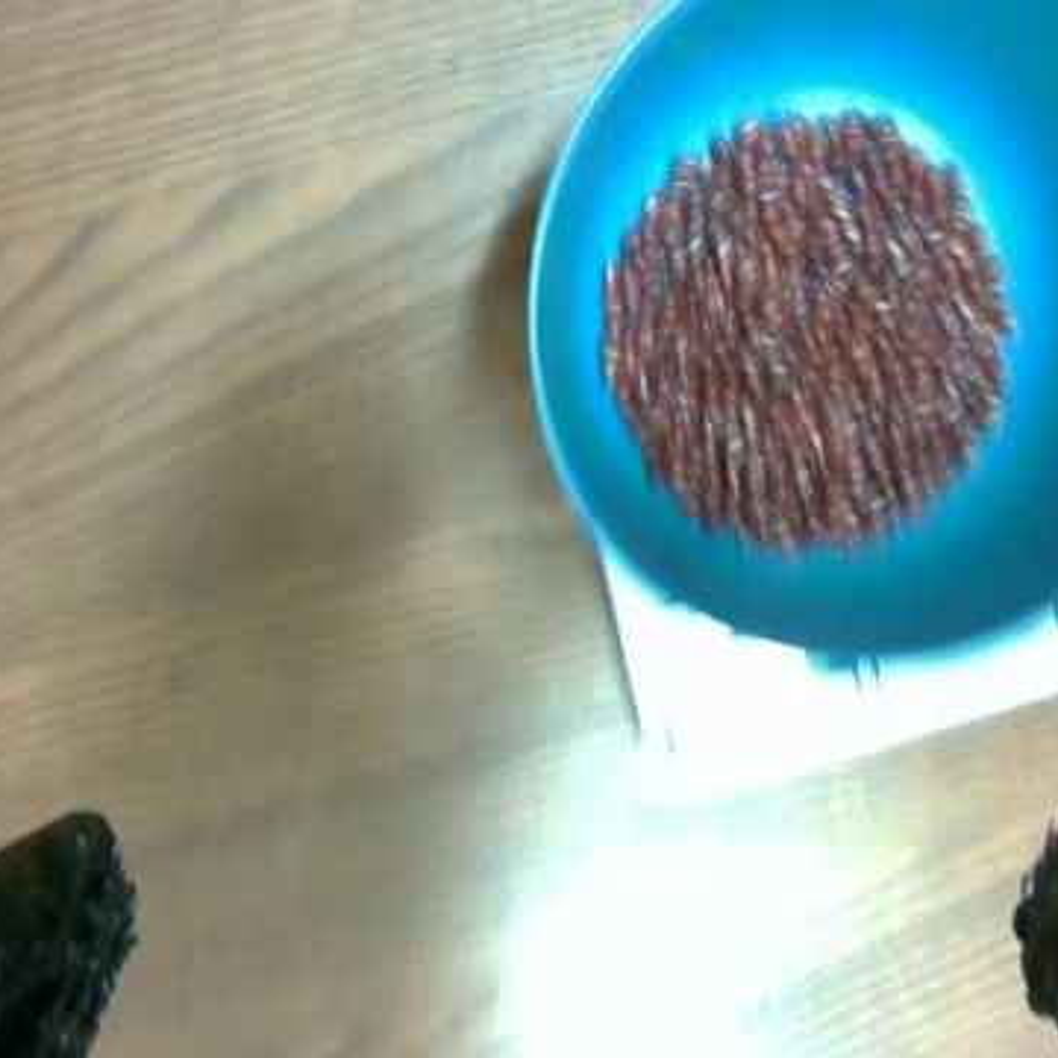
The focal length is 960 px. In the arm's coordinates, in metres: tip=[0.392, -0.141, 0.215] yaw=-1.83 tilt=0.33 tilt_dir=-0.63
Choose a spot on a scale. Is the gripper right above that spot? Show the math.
Scale: at (753, 709)
Spot straight below the gripper: (510, 534)
Gap right in the image: about 0.080 m
Gap up in the image: about -0.056 m
Image right, in the arm's axes = (cos(yaw), sin(yaw)) = (cos(-1.83), sin(-1.83)) = (-0.256, -0.967)
Image up, in the arm's axes = (-sin(yaw), cos(yaw)) = (0.967, -0.256)
Move = gap right * image right + gap up * image up = 0.080 * (-0.256, -0.967) + (-0.056) * (0.967, -0.256) = (-0.075, -0.063) m
Goal = tip + move = (0.392, -0.141) + (-0.075, -0.063) = (0.317, -0.204) m
Length of the move = sqrt((-0.075)^2 + (-0.063)^2) = 0.098 m
Lined up (within 0.02 m)? 0.098 >= 0.02, so no
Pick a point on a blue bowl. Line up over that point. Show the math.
Blue bowl: at (1047, 92)
Spot straight below the gripper: (510, 534)
Gap right in the image: about 0.133 m
Gap up in the image: about 0.124 m
Image right, in the arm's axes = (cos(yaw), sin(yaw)) = (cos(-1.83), sin(-1.83)) = (-0.256, -0.967)
Image up, in the arm's axes = (-sin(yaw), cos(yaw)) = (0.967, -0.256)
Move = gap right * image right + gap up * image up = 0.133 * (-0.256, -0.967) + 0.124 * (0.967, -0.256) = (0.086, -0.160) m
Goal = tip + move = (0.392, -0.141) + (0.086, -0.160) = (0.478, -0.301) m
Length of the move = sqrt(0.086^2 + (-0.160)^2) = 0.182 m
Lined up to begin with (within 0.02 m)? 0.182 >= 0.02, so no
